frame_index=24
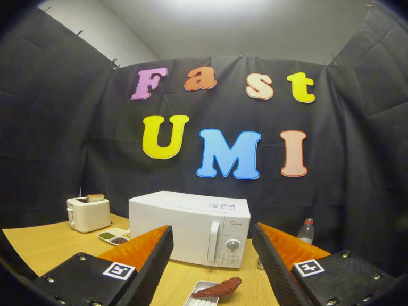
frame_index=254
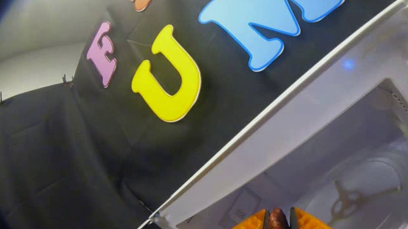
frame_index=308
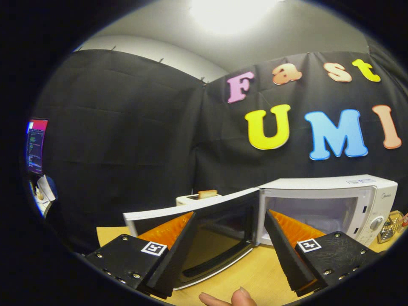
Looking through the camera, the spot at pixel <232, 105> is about 96.0 centimeters away.
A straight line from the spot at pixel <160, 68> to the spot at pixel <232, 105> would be 78.9 centimeters long.
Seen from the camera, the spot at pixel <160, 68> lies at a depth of 99.6 centimeters.
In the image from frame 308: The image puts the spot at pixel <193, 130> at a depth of 111.3 centimeters.
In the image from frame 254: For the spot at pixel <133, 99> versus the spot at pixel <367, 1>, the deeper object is the spot at pixel <133, 99>.
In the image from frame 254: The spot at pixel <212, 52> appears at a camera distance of 56.1 centimeters.
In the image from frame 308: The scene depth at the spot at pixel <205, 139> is 105.9 centimeters.
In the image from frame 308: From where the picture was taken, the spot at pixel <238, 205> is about 25.0 centimeters away.
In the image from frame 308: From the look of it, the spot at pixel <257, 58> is 164.8 centimeters from the camera.
